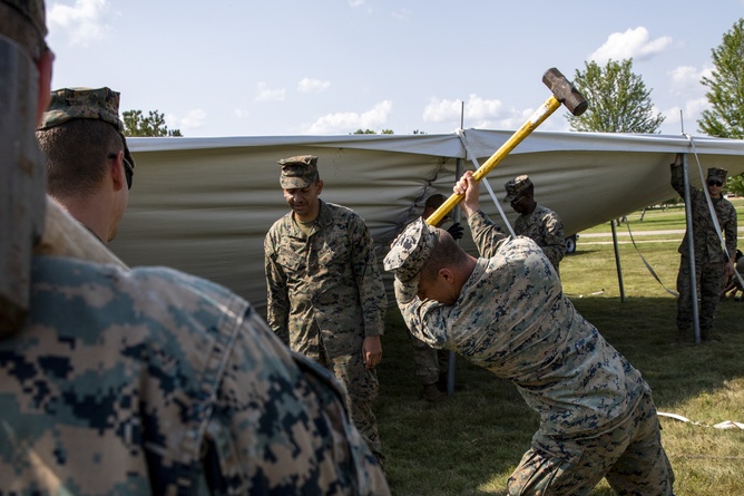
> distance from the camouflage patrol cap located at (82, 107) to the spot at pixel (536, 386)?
About 2.20 meters apart.
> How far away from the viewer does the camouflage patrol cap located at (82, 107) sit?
Its depth is about 3.44 meters.
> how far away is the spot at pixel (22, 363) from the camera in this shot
2.07 meters.
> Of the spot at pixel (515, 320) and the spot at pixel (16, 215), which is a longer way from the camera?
The spot at pixel (515, 320) is further.
